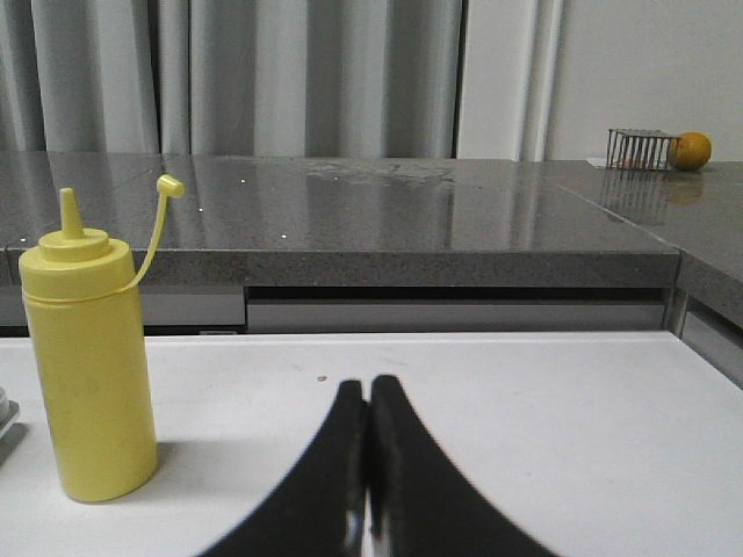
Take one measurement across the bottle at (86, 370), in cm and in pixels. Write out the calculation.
True size ≈ 17.4 cm
Opposite edges: (74, 498), (101, 230)
Size in pixels = √((101 - 74)² + (498 - 230)²) = 269 px
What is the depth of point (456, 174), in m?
1.007
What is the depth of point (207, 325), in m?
0.612
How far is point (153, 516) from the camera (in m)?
0.362
